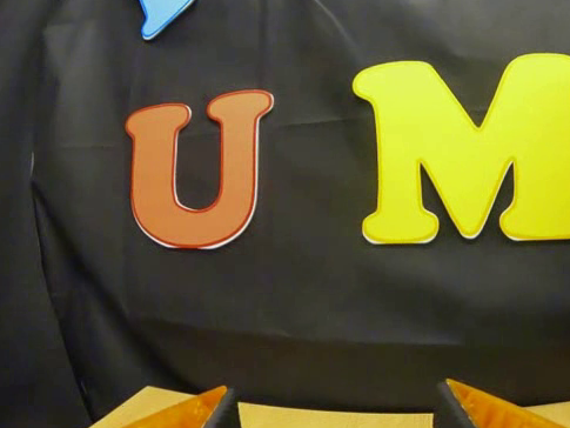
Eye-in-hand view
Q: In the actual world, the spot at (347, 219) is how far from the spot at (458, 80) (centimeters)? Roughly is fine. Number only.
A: 28
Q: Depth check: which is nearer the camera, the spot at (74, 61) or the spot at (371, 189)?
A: spot at (371, 189)
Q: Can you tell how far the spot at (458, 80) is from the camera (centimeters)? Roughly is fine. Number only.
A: 45
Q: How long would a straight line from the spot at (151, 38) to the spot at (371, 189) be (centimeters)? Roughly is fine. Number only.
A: 55
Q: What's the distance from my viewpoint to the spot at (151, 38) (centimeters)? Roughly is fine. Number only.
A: 63
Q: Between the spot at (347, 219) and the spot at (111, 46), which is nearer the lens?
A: spot at (347, 219)
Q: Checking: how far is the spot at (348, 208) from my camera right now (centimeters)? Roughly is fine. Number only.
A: 53
